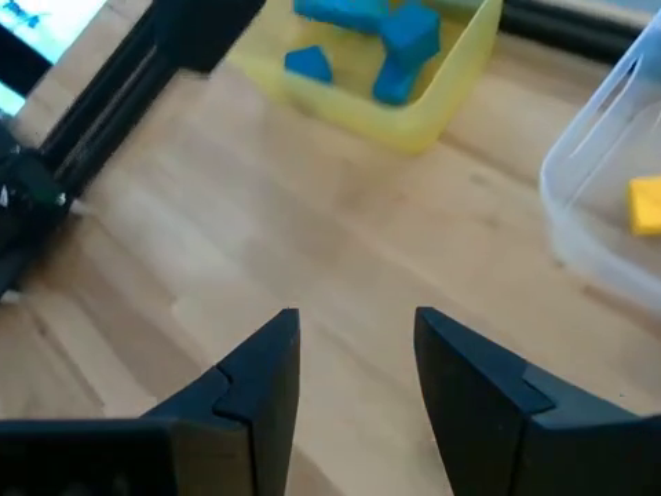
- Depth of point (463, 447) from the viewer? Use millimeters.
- Approximately 79 mm.
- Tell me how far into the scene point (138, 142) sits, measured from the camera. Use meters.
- Approximately 0.436 m.
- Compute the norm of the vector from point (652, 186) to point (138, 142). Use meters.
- Approximately 0.418 m.
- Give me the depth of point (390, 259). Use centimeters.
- Approximately 30.9 cm.
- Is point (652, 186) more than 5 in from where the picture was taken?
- Yes.
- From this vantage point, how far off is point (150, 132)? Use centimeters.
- Approximately 43.4 cm.
